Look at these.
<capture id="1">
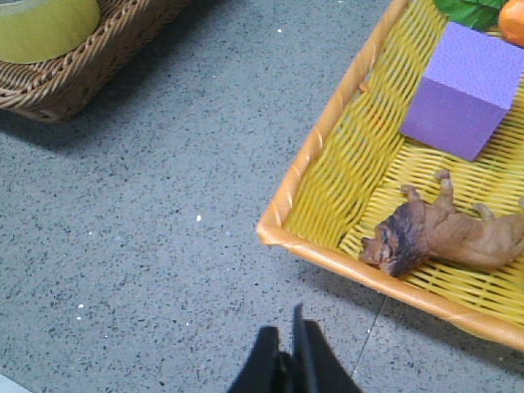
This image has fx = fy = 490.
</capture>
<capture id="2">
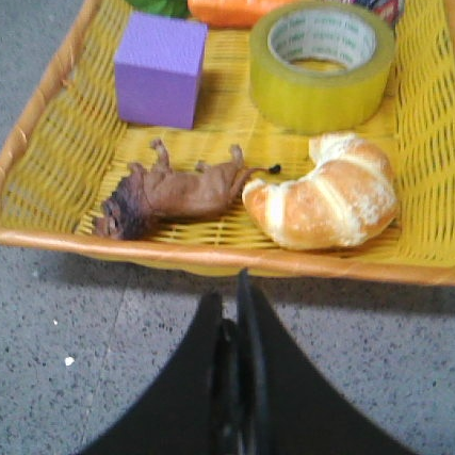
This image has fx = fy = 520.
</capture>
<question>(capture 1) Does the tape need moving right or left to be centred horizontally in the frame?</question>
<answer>right</answer>
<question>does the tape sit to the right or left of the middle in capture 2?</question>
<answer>right</answer>
